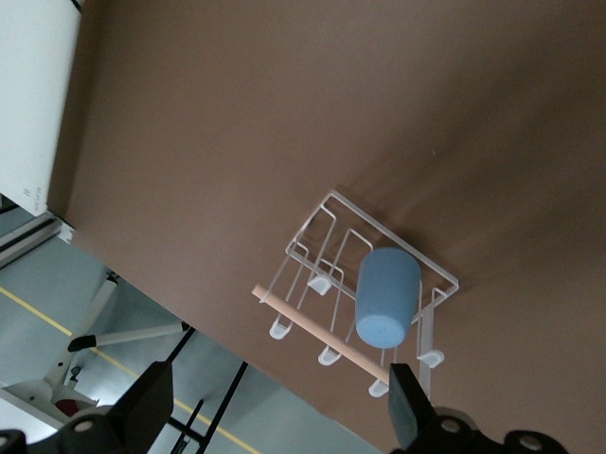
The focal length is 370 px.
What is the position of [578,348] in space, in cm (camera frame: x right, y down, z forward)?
(38.5, 16.6, 51.4)

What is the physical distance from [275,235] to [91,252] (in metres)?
0.405

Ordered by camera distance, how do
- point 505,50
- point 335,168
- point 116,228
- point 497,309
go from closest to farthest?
point 505,50 → point 335,168 → point 497,309 → point 116,228

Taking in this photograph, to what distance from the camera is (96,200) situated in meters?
0.635

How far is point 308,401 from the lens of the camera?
0.774 meters

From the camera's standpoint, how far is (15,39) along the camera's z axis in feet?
1.655

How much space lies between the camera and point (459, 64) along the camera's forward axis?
1.223 feet

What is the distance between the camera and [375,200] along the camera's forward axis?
48.0 centimetres

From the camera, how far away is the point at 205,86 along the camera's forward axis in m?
0.463

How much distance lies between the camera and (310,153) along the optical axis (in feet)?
1.548

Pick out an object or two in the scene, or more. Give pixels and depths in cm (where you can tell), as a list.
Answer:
- white wire rack [332, 203]
- light-blue cup [386, 298]: 39.8 cm
- pale wooden rod [317, 328]: 40.0 cm

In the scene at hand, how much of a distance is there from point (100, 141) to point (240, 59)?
0.277m

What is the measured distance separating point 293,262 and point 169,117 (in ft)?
0.902

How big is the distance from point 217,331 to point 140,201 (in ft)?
0.971

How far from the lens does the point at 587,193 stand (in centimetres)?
40.3

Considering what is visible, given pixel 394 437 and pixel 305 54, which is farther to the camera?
pixel 394 437

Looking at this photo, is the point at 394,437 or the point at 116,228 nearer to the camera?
the point at 116,228

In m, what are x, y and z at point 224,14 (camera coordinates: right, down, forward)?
(-0.092, -0.245, 0.411)
